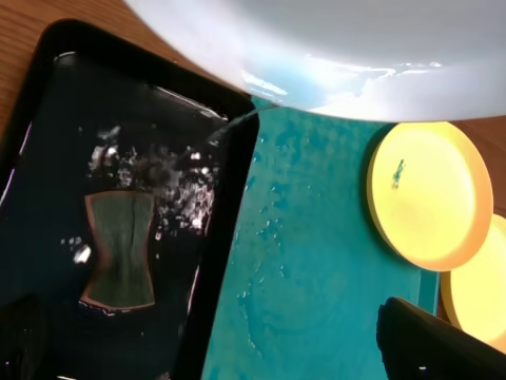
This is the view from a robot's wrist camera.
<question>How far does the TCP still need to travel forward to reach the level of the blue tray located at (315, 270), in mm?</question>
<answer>215</answer>
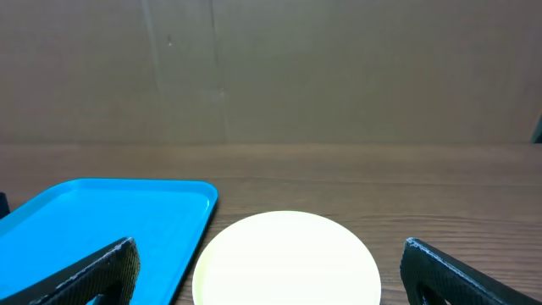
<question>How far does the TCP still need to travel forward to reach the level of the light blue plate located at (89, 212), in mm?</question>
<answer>265</answer>
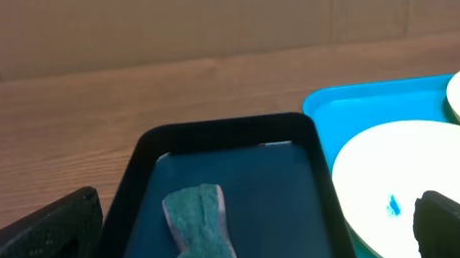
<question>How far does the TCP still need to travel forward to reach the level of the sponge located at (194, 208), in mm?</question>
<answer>130</answer>
